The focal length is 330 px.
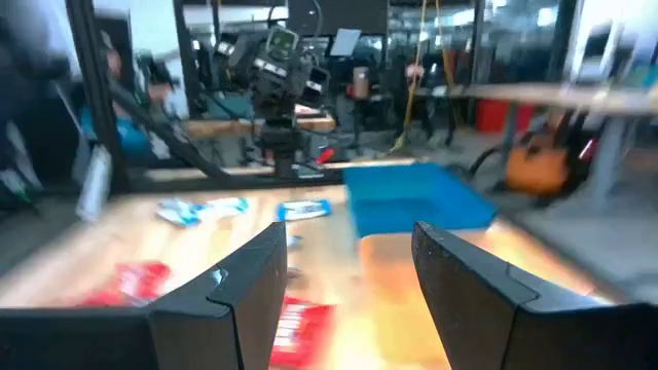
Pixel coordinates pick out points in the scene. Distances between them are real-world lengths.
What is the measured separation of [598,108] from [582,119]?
890 millimetres

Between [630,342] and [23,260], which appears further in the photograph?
[23,260]

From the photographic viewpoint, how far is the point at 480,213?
0.474m

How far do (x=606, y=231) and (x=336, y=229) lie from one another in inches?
99.89

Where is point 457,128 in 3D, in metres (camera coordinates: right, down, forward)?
(1.815, -0.751, 4.685)

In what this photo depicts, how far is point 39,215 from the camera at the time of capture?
2.244ft

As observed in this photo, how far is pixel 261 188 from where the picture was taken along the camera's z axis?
745mm

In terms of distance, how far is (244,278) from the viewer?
0.221ft

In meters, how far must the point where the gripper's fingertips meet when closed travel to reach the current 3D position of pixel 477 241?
0.329

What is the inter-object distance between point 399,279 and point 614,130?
2828 millimetres

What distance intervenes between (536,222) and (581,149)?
85.2 centimetres

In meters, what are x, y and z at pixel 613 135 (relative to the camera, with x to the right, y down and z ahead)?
(2.055, -0.340, 2.380)

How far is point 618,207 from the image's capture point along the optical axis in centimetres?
256.8

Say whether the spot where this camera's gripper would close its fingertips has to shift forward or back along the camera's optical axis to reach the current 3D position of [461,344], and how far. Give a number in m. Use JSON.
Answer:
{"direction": "back", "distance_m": 0.029}

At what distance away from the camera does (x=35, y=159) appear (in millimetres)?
2782

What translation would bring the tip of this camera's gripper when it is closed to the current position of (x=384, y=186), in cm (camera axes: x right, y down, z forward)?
(10.2, -1.0, 56.2)

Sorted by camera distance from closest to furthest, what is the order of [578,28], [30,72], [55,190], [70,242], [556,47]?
1. [70,242]
2. [55,190]
3. [30,72]
4. [578,28]
5. [556,47]

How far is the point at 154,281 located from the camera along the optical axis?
40.3 cm

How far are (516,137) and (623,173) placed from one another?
0.923m

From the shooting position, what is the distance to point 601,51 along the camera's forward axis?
3.483 metres

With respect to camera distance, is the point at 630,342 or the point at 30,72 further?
the point at 30,72

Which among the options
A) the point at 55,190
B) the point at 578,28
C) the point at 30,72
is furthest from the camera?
the point at 578,28

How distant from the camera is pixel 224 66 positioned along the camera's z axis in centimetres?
50.0

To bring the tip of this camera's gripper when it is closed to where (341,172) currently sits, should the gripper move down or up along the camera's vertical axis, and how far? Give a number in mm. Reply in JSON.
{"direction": "up", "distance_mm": 43}

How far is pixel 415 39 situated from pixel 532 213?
9.343ft

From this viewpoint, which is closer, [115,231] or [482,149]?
[115,231]

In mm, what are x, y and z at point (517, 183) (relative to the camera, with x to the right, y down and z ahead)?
(1637, 9, 2865)
